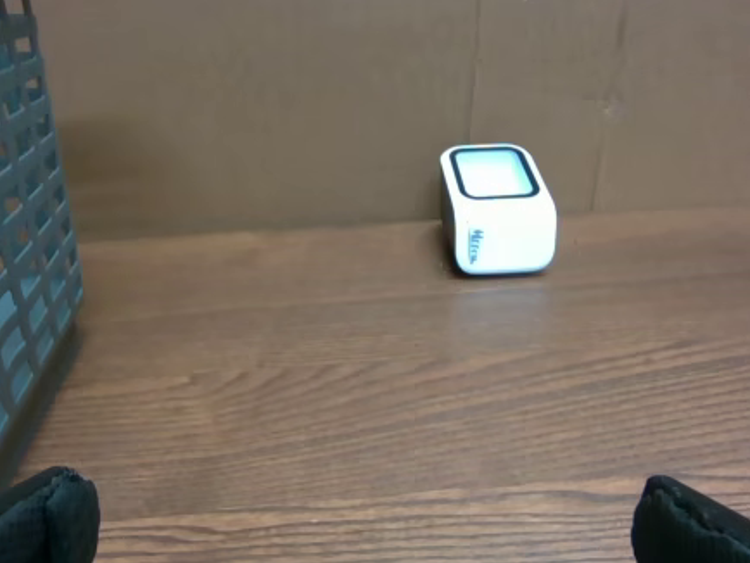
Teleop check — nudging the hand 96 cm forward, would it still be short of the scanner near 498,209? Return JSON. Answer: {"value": false}
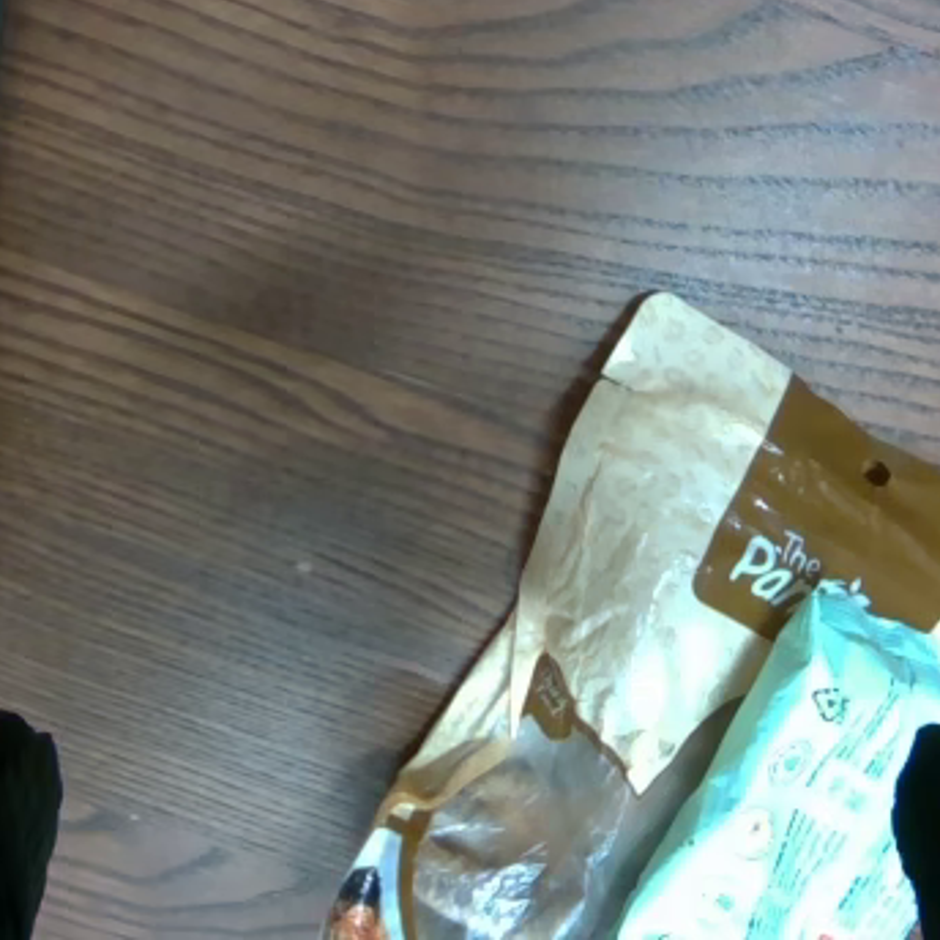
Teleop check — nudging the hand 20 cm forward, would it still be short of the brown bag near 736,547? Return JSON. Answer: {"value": false}
